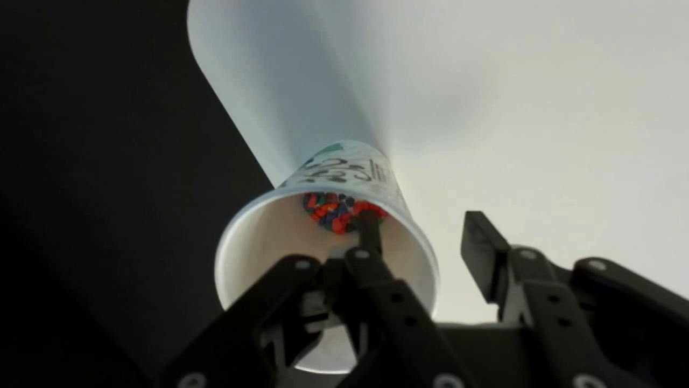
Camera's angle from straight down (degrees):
24°
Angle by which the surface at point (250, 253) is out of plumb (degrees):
5°
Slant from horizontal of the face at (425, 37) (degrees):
0°
